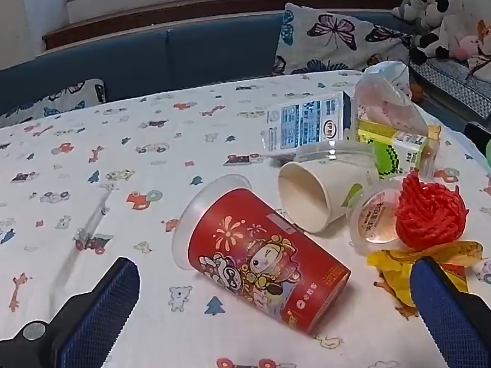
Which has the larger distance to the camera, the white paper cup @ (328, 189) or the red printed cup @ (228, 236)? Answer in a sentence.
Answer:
Of the white paper cup @ (328, 189) and the red printed cup @ (228, 236), the one sitting further away is the white paper cup.
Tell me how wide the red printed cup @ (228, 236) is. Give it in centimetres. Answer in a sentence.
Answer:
The estimated width of the red printed cup @ (228, 236) is 6.5 cm.
